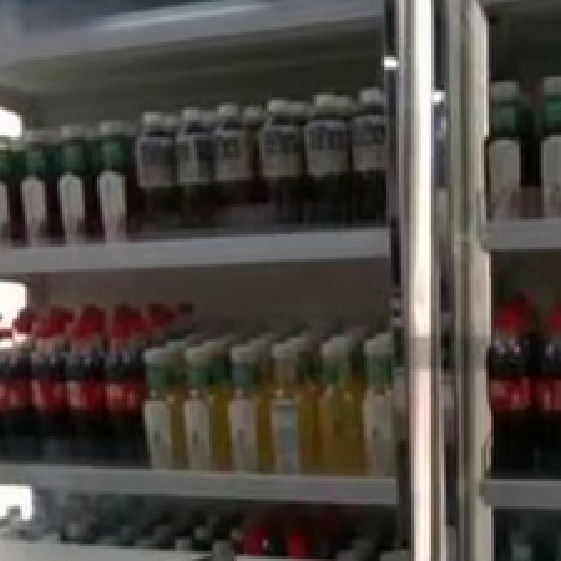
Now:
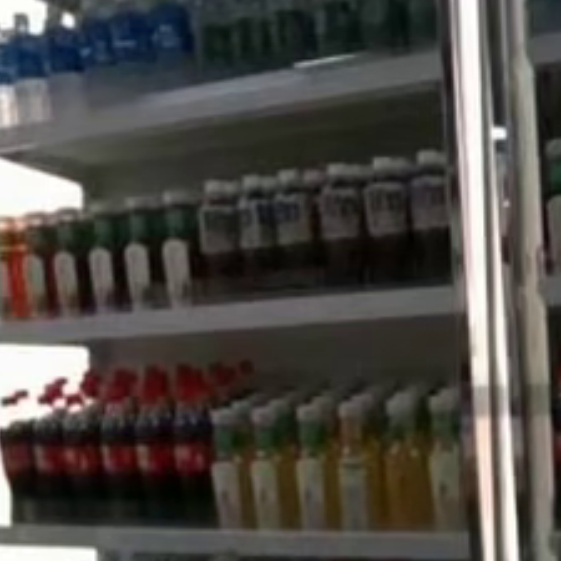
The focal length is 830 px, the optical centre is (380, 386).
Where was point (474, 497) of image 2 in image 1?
[407, 444]
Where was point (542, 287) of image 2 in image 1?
[482, 234]
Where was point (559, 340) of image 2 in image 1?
[498, 286]
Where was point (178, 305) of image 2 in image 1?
[112, 240]
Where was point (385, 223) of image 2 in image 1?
[325, 162]
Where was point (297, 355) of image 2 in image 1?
[239, 298]
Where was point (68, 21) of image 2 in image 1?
out of view
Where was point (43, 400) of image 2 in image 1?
out of view
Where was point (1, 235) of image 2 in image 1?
out of view
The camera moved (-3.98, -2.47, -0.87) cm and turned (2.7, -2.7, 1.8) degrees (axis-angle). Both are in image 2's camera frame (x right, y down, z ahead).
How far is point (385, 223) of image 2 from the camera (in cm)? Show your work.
In image 1: (325, 162)
Lens distortion: small
Without the rotation = (325, 162) rotated by (-2.7, 2.7, -1.8) degrees = (358, 205)
Shift in x = 358 - 385 = -27 px
Pixels from centre = 358 - 380 = -22 px
Depth = (focal length * move right - pixels from centre * move ahead) / shift = (830 * (-3.98) - (-22) * (-0.87)) / (-27) = (-3303.4 - 19.14) / (-27) = -3322.54 / (-27) = 123.1 cm
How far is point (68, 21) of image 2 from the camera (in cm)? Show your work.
In image 1: out of view, so can't triangulate
Depth ~ 142.9 cm
